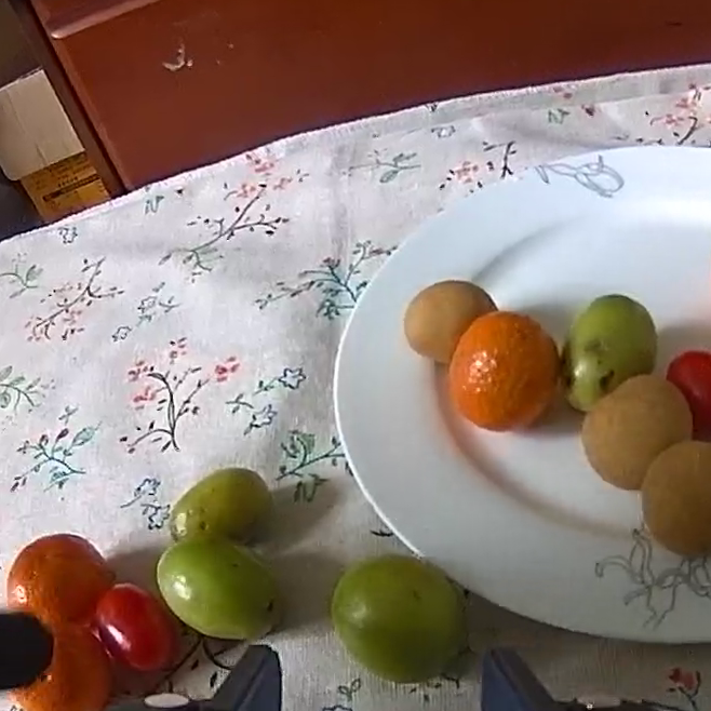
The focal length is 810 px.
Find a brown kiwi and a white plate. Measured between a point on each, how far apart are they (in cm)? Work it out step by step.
Brown kiwi: pixel (642, 416), depth ~ 19.4 cm
White plate: pixel (509, 513), depth ~ 20.9 cm
Gap across the image ~ 4.0 cm
Depth gap = 20.9 - 19.4 = 1.5 cm
Distance = sqrt(gap across the image**2 + depth gap**2) = sqrt(4.0**2 + 1.5**2) = 4.3 cm
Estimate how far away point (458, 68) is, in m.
0.338
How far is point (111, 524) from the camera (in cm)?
26.1
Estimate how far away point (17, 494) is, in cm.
28.5
